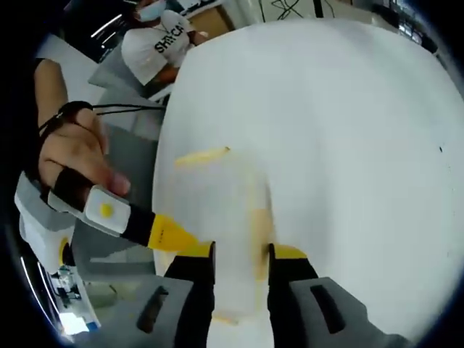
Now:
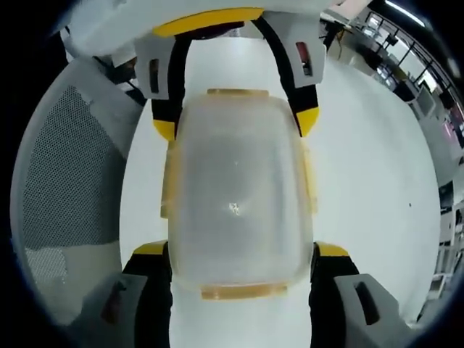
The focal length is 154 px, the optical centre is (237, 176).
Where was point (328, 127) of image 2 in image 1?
[307, 75]
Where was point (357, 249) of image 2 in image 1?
[359, 193]
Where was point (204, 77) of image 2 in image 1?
[202, 73]
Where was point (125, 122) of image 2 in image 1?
[155, 120]
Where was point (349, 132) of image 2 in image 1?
[333, 75]
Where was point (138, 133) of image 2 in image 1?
[163, 124]
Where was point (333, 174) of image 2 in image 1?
[313, 114]
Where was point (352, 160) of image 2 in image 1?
[339, 98]
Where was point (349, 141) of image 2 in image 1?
[333, 82]
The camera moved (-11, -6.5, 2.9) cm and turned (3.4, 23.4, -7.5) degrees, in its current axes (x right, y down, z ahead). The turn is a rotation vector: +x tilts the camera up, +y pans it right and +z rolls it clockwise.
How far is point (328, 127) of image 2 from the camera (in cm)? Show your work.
Same point in image 1: (307, 75)
Lens distortion: too large to triangulate
Estimated depth: about 22.3 cm
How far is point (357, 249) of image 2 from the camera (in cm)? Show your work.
Same point in image 1: (359, 193)
Lens distortion: too large to triangulate
Estimated depth: about 16.4 cm
